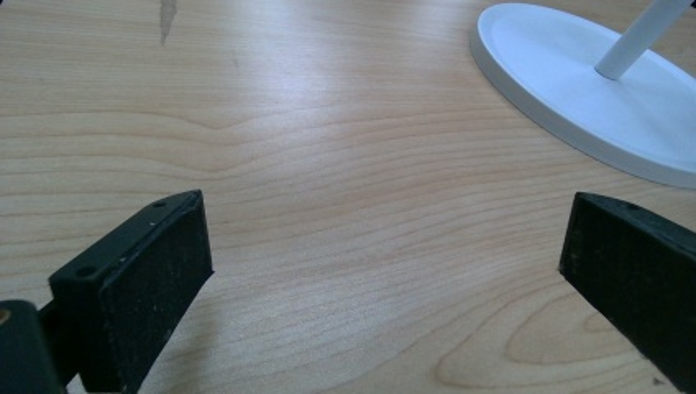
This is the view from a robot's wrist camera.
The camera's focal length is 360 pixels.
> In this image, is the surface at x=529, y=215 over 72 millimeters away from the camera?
yep
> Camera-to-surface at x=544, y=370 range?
119 millimeters
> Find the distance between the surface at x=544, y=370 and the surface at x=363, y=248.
73 millimeters
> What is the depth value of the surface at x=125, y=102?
151 millimeters
